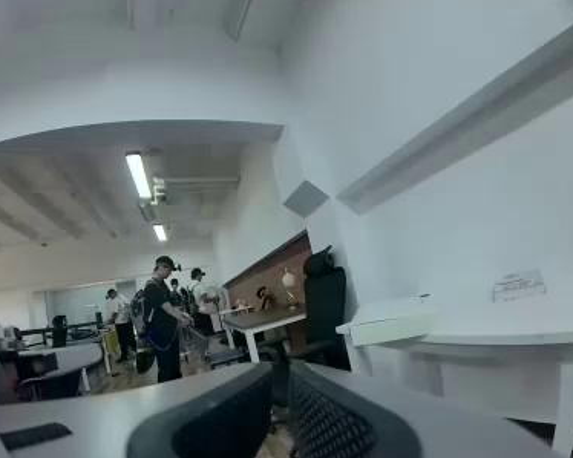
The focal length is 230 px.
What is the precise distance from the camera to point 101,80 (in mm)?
1254

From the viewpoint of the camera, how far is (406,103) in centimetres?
95.9

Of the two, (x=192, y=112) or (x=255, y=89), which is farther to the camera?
(x=255, y=89)

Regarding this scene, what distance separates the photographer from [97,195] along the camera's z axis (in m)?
3.87

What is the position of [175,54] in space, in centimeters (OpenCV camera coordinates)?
(-88.0, -142.1, 153.9)

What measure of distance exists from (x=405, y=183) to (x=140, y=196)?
3.83 meters

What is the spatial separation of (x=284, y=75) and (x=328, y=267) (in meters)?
1.71

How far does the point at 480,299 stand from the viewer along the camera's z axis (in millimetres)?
841

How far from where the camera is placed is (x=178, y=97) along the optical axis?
4.722 ft

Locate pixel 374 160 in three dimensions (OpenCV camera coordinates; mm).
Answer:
(472, -377, 1190)

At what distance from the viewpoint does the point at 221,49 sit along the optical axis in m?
1.73

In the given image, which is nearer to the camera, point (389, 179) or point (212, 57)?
point (389, 179)

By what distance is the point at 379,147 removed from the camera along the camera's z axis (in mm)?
1149

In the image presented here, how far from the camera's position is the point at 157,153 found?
2780 millimetres

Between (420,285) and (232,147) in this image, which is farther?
(232,147)

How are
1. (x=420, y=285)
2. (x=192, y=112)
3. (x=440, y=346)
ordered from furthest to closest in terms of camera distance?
(x=192, y=112) > (x=420, y=285) > (x=440, y=346)

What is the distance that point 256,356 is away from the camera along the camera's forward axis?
1.60 meters

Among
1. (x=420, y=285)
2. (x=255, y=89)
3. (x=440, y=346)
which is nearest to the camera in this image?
(x=440, y=346)

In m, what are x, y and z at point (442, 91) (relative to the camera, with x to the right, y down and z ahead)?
(0.641, -0.587, 0.793)

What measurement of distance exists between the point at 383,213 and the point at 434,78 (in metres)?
0.78

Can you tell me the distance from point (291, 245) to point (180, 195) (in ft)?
8.71

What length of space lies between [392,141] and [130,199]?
5.12 metres

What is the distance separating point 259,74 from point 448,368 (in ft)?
8.04
